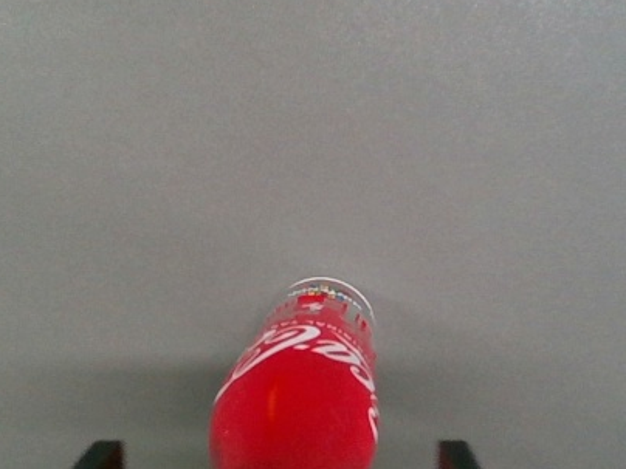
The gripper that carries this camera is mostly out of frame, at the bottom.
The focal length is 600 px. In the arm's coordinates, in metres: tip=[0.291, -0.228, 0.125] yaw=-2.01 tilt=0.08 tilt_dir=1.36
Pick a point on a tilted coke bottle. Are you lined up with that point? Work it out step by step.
Tilted coke bottle: at (292, 462)
Going straight down, the gripper lands at: (273, 458)
Gap right in the picture ≈ 0.007 m
Gap up in the picture ≈ 0.006 m
Picture right, in the arm's axes = (cos(yaw), sin(yaw)) = (cos(-2.01), sin(-2.01)) = (-0.425, -0.905)
Picture up, in the arm's axes = (-sin(yaw), cos(yaw)) = (0.905, -0.425)
Move = gap right × picture right + gap up × picture up = 0.007 × (-0.425, -0.905) + 0.006 × (0.905, -0.425) = (0.002, -0.009) m
New position = tip + move = (0.291, -0.228) + (0.002, -0.009) = (0.293, -0.237) m
Distance to move = √(0.002² + (-0.009)²) = 0.009 m
Lined up (within 0.02 m)? 0.009 < 0.02, so yes
